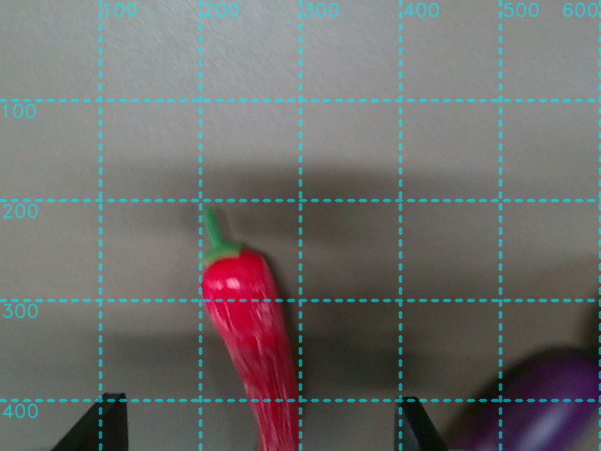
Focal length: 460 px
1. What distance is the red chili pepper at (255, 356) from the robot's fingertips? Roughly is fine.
around 33 mm
